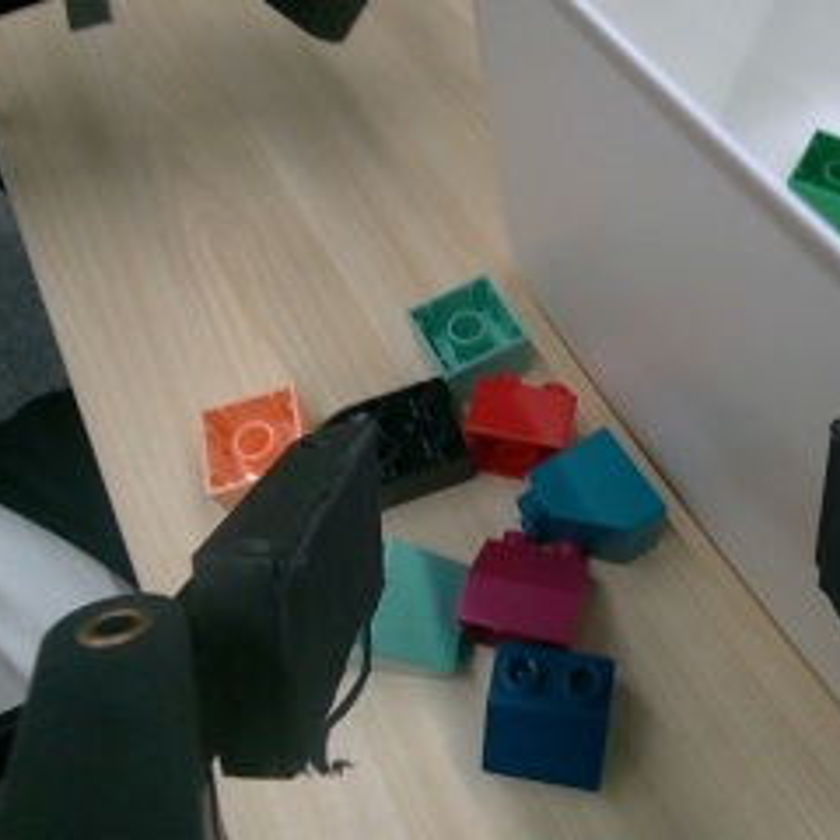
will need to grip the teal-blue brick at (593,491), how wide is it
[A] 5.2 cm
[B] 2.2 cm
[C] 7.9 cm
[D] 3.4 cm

[D]

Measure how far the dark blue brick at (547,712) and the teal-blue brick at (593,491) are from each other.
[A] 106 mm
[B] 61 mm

[B]

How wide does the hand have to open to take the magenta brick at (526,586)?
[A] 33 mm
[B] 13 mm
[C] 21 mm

[A]

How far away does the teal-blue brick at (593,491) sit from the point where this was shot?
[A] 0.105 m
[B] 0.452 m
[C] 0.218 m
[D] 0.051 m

[C]

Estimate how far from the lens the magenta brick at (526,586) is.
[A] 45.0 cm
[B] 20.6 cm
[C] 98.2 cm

[B]

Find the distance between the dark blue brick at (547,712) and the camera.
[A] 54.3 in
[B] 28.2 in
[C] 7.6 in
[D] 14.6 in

[C]

